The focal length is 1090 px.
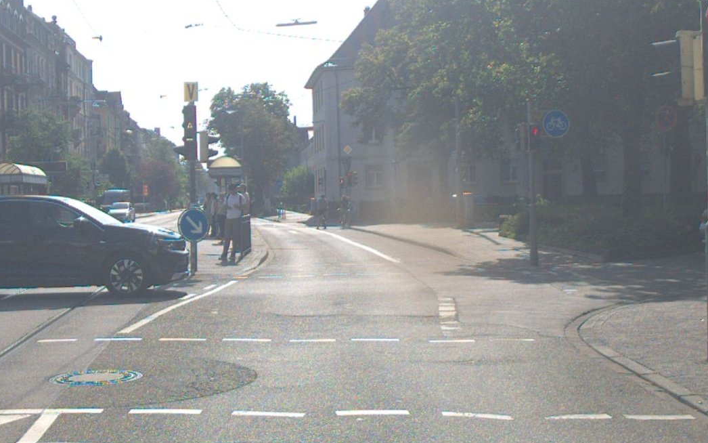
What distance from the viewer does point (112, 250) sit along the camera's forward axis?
17102 millimetres

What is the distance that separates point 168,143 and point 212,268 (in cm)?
274

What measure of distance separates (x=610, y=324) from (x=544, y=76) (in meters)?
18.0

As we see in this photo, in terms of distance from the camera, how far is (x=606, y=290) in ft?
56.1

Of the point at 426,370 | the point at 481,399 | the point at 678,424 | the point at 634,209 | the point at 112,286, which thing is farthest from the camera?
the point at 634,209

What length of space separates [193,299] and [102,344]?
16.9 ft

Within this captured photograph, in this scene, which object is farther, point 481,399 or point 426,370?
point 426,370

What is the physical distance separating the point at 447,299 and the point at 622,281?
150 inches

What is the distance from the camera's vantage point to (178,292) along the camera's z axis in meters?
17.7

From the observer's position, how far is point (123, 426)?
722 cm

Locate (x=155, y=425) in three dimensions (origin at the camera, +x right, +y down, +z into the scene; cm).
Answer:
(-133, 130, 728)

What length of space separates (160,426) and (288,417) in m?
0.86

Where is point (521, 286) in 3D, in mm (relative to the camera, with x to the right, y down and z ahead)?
(2748, 1019, 18171)

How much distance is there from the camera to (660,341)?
11.3m

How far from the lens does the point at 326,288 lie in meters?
18.3

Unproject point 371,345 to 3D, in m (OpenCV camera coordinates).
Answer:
(0.18, 1.21, 11.28)

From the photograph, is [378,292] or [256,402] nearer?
[256,402]

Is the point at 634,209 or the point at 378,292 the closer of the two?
the point at 378,292

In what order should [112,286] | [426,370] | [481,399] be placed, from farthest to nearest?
[112,286], [426,370], [481,399]

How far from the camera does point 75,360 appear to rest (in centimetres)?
1008

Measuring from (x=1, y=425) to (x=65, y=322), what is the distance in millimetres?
6281

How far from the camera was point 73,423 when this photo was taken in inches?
286

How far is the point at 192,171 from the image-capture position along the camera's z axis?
2235 centimetres
